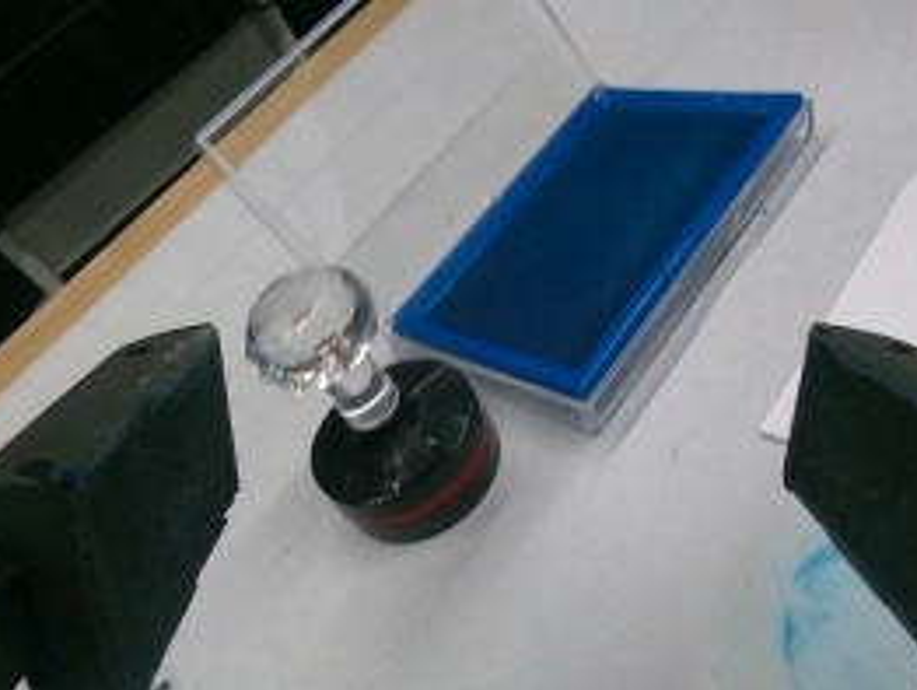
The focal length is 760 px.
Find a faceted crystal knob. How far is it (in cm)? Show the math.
Pixel: (309, 327)
Edge pixels: (307, 389), (363, 284)
Size in the image = √((363 − 307)² + (389 − 284)²) = 119 px
Real size ≈ 2.9 cm
Distance = focal length × real size ÷ size in the image = 760 × 2.9 ÷ 119 = 18.5 cm
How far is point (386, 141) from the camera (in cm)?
37.8
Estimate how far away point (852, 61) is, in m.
0.27
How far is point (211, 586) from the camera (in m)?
0.24
